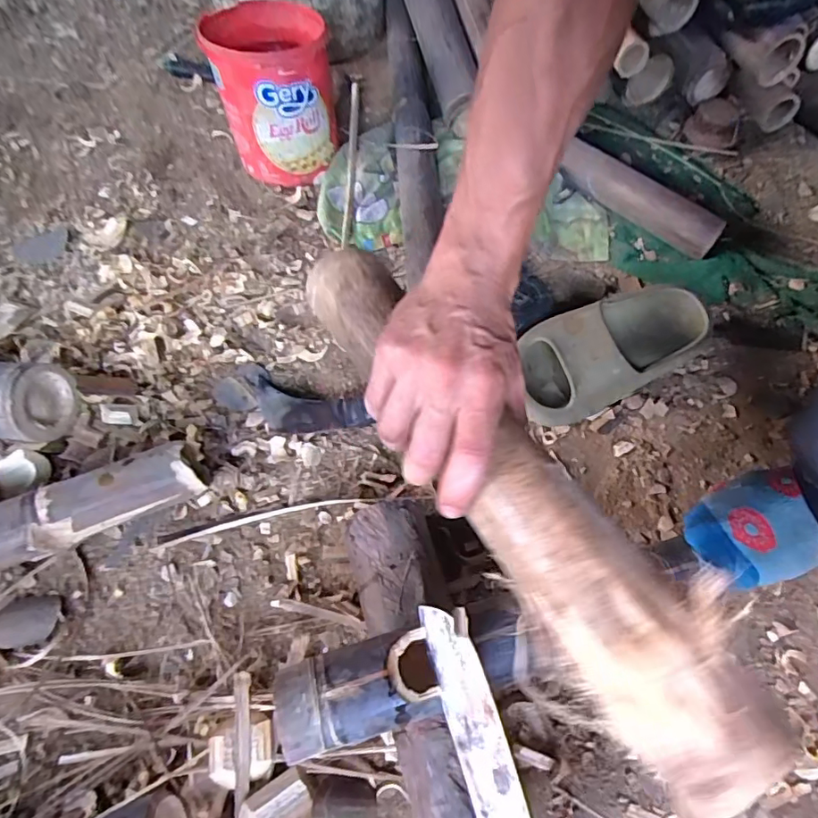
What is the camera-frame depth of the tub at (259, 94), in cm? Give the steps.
Edge pixels: (251, 0), (309, 185)
Real span parallel to the image plane ≈ 24.3 cm
Span in the image = √((309 − 251)² + (185 − 0)²) = 194 px
Focal length ≈ 530 px
Distance = focal length × real span / span in the image = 530 × 24.3 / 194 = 66.4 cm
